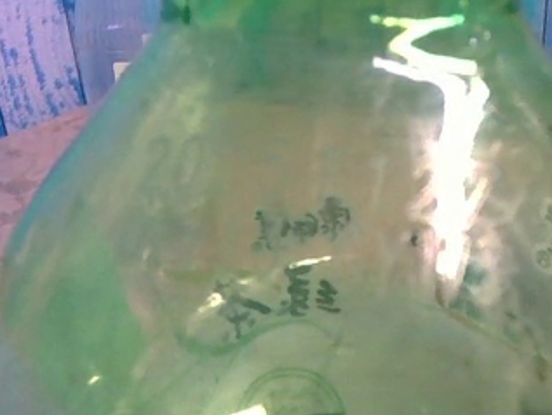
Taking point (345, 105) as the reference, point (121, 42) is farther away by 277 millimetres.
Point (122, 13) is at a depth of 345 millimetres.
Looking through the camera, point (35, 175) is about 532 millimetres away.
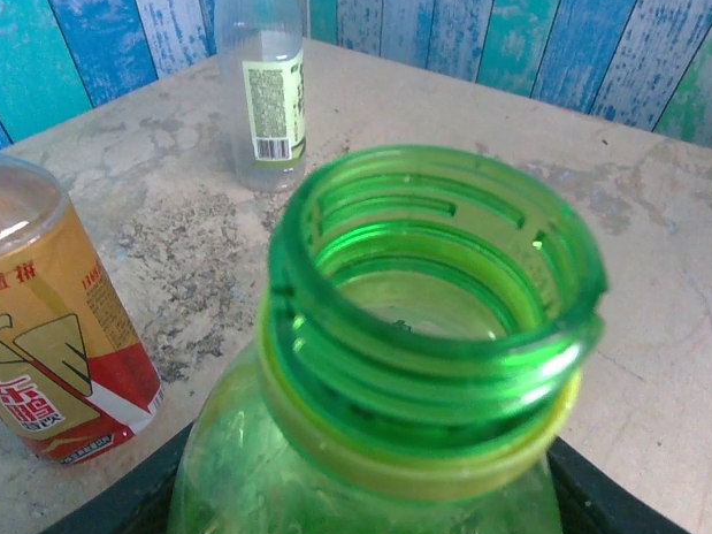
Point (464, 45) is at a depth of 634 millimetres.
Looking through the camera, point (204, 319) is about 302 millimetres away.
